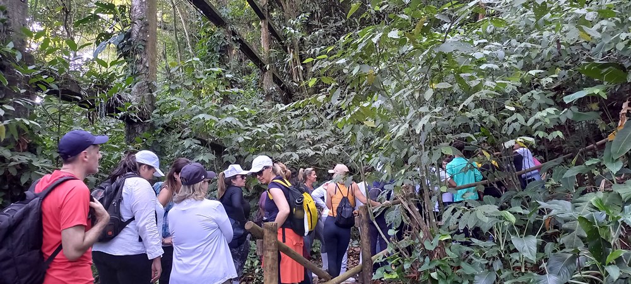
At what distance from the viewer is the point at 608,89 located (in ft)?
11.8

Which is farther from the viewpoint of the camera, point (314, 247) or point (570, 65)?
point (314, 247)

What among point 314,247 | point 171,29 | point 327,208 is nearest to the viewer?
point 327,208

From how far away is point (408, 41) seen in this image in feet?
9.54

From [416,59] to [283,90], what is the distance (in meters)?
8.60

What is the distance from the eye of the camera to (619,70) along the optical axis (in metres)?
2.90

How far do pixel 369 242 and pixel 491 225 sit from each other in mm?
1468

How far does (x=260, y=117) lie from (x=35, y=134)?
4179 mm

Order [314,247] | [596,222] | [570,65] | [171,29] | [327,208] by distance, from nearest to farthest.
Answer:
1. [596,222]
2. [570,65]
3. [327,208]
4. [314,247]
5. [171,29]

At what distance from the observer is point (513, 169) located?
3.68 m

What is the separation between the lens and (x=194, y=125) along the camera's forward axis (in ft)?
19.3

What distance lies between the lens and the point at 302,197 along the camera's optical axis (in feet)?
14.2

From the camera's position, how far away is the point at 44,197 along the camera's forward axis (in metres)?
2.08

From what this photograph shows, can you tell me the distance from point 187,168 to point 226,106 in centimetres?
305

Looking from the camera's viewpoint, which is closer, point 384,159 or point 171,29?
point 384,159

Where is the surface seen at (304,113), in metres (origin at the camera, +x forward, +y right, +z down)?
(8.04, -0.22, -0.57)

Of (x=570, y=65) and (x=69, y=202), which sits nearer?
(x=69, y=202)

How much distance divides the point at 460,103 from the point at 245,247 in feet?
10.2

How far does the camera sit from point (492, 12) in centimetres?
434

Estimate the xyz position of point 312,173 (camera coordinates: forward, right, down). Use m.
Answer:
(6.16, -0.05, 0.48)

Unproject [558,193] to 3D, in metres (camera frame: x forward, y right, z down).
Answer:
(3.44, 2.10, 0.44)

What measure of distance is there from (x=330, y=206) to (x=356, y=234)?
3352 millimetres

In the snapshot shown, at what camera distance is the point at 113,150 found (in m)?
5.14
